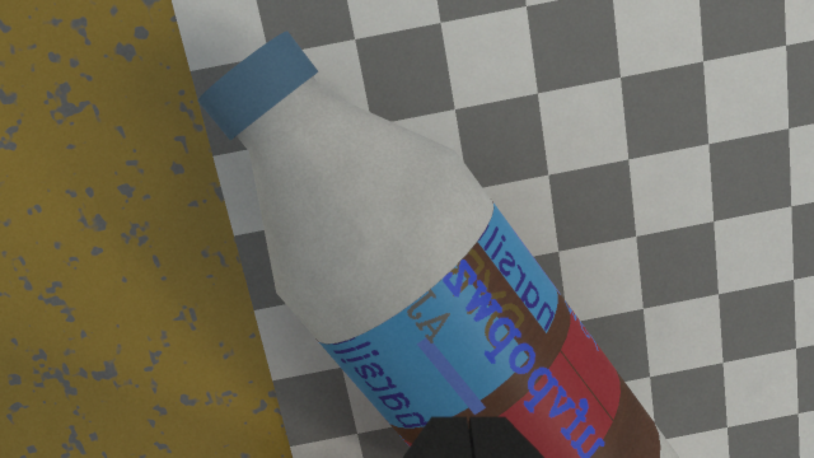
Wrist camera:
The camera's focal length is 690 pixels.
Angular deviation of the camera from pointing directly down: 16 degrees
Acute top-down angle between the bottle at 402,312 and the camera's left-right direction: 53 degrees
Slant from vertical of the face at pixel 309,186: 60 degrees
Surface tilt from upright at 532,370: 63 degrees
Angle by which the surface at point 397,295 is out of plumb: 90 degrees
